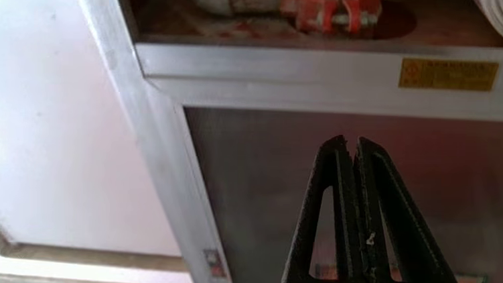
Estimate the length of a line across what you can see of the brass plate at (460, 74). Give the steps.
Actual size ≈ 9.2 cm
Edges: (400, 72), (495, 76)
Apparent size = √((495 - 400)² + (76 - 72)²) = 95 px
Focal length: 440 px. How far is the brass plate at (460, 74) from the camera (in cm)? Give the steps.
Depth = focal length × actual size / apparent size = 440 × 9.2 / 95 = 42.6 cm
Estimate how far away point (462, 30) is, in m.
0.46
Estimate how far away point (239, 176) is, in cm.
56.5
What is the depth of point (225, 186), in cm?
58.1
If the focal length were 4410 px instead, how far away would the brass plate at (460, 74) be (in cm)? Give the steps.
Depth = focal length × actual size / apparent size = 4410 × 9.2 / 95 = 427.1 cm
